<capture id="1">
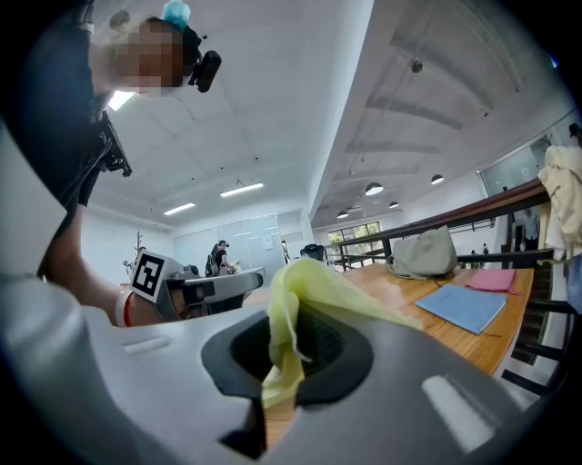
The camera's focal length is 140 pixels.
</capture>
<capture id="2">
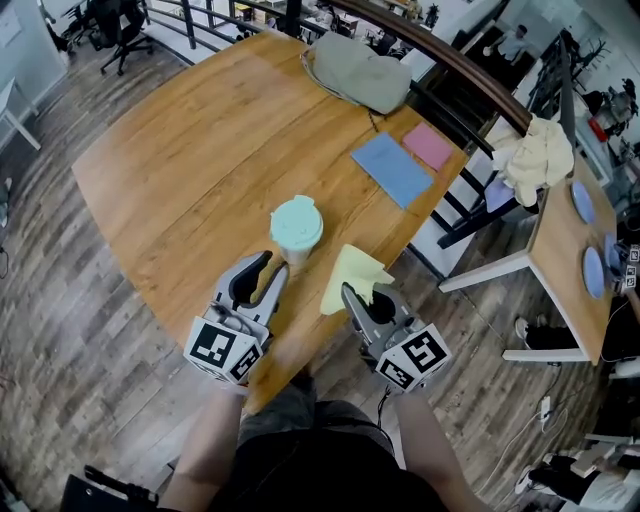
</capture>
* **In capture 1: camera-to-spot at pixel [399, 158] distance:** 3.86 m.
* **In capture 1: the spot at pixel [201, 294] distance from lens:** 0.14 m.
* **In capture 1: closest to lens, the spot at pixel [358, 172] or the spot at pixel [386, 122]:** The spot at pixel [386, 122].
